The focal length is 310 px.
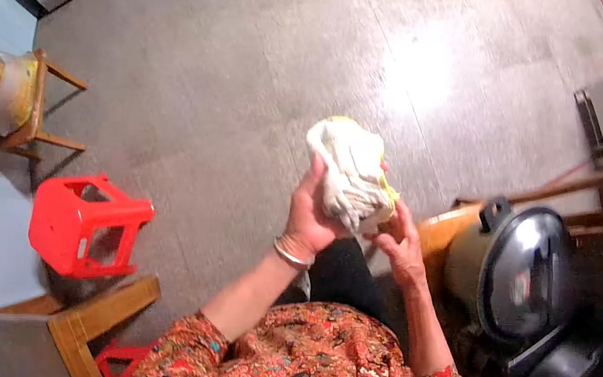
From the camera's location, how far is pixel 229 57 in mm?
1372

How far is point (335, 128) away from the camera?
397 millimetres

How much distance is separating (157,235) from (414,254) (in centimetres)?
124.9

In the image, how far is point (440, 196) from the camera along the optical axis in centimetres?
134.8

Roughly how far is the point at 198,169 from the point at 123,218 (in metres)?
0.417

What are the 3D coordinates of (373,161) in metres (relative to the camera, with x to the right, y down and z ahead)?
(0.093, -0.035, 0.391)

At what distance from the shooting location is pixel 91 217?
0.919 metres

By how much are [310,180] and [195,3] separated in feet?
5.242

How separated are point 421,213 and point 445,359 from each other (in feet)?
3.515

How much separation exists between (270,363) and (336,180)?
22.0 centimetres

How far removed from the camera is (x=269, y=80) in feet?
4.433

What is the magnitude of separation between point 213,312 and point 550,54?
2.235 m

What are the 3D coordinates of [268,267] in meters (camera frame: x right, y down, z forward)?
(-0.043, 0.102, 0.385)

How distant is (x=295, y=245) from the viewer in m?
0.382

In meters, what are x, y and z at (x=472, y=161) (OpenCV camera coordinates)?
(0.847, -0.117, 1.355)

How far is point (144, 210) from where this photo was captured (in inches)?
50.35

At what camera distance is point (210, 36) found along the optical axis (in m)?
1.389

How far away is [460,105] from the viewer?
1375 mm
